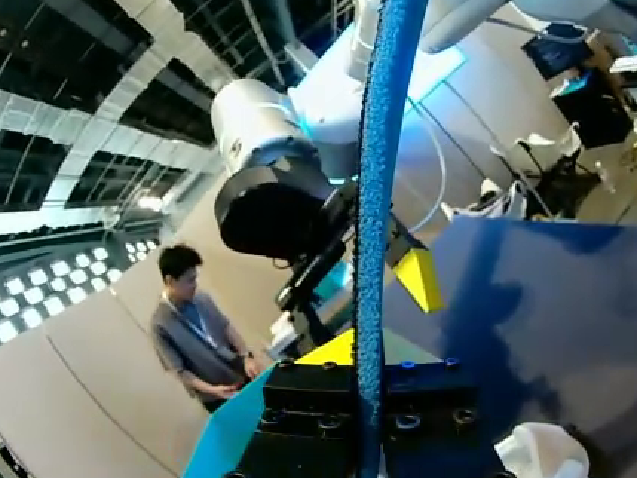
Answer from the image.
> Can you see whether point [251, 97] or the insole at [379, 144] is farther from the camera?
It would be point [251, 97].
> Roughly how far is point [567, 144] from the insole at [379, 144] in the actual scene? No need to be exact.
My estimate is 209 cm.
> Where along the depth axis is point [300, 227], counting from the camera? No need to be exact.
25 cm from the camera.
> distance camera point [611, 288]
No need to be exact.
Maybe 27 cm.
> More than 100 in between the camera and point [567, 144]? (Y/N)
N
